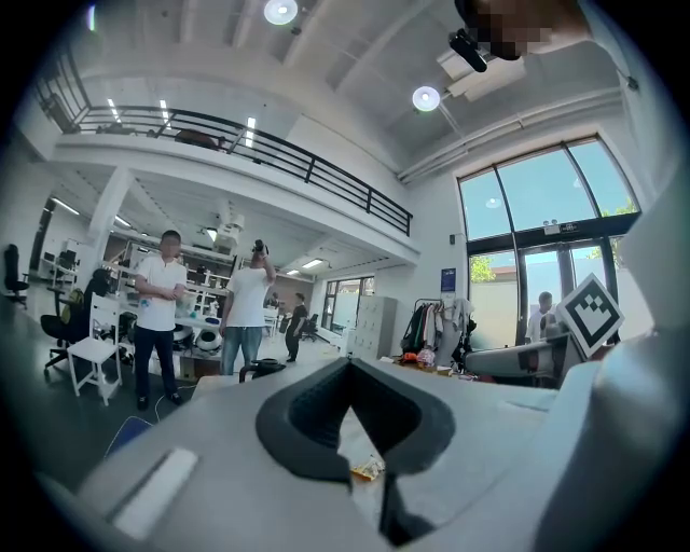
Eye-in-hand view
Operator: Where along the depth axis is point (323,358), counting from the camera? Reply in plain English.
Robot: Roughly 3.91 m.
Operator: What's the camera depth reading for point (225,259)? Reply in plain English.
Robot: Close to 1.66 m.
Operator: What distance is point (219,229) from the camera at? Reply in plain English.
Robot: It's about 1.64 m away.
